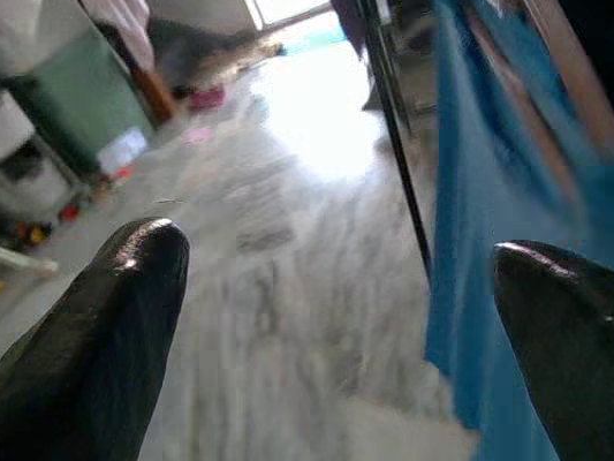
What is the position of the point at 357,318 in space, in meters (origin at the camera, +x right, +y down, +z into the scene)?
(0.108, 0.187, 0.992)

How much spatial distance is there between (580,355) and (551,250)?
0.02 metres

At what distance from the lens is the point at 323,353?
0.96 metres

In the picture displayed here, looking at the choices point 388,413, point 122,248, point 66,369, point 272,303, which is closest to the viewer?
point 66,369

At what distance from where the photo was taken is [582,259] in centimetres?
8.0

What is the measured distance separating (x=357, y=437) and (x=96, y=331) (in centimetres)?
84.4

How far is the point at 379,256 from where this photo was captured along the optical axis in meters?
1.10

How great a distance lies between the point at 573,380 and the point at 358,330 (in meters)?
0.92

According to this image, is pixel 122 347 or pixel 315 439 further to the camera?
pixel 315 439

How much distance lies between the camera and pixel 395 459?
0.78 metres

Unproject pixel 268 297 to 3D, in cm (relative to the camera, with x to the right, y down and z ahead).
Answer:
(-9.2, 16.3, 113.1)

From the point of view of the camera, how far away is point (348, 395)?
87.7 centimetres

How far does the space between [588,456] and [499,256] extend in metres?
0.04

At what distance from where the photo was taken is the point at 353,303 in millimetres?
1025

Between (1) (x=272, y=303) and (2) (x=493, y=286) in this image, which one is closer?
(2) (x=493, y=286)

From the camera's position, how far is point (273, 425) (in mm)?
886

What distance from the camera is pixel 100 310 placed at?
6.5 centimetres

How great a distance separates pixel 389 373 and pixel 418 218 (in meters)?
0.30

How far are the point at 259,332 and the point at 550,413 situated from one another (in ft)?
3.31

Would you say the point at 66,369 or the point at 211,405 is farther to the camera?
the point at 211,405

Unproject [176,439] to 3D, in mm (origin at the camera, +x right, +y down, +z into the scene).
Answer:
(-260, 418, 938)

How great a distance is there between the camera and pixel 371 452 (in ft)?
2.62

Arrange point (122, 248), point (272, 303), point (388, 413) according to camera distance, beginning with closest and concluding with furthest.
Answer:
1. point (122, 248)
2. point (388, 413)
3. point (272, 303)
